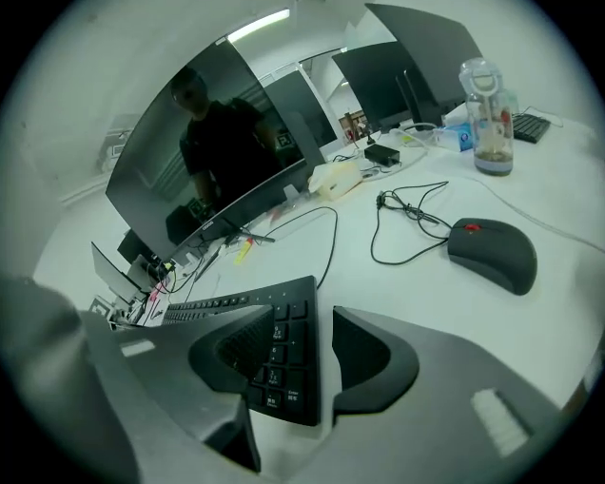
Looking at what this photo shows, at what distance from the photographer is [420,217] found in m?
0.177

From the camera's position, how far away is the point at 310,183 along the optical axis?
1.071ft

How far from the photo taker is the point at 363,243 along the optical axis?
20.6cm

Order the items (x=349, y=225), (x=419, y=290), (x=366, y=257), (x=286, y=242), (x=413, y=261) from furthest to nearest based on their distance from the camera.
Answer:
(x=286, y=242) > (x=349, y=225) > (x=366, y=257) > (x=413, y=261) > (x=419, y=290)

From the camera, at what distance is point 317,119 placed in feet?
1.619

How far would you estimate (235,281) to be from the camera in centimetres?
30.6

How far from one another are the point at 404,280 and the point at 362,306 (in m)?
0.055

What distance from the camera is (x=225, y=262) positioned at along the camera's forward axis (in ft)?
1.292

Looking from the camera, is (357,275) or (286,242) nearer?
(357,275)

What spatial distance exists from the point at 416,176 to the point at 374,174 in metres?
0.104

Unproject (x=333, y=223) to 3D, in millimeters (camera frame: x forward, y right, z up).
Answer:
(275, 60, 35)

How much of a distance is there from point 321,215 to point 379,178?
168 millimetres

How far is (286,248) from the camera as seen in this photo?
0.295 m

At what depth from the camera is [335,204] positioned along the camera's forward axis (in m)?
0.319

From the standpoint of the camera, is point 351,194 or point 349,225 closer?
point 349,225

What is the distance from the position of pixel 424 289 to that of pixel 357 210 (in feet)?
0.606

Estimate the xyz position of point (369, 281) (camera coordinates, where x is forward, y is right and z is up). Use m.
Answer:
(0.162, 0.081, -0.049)

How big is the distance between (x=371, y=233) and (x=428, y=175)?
19.4cm

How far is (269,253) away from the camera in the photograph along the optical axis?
0.315m

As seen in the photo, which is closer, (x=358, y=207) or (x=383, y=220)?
(x=383, y=220)

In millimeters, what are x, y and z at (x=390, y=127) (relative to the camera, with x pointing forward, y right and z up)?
(432, 358, 461)

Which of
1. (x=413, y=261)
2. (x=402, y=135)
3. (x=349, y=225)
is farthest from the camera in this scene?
(x=402, y=135)
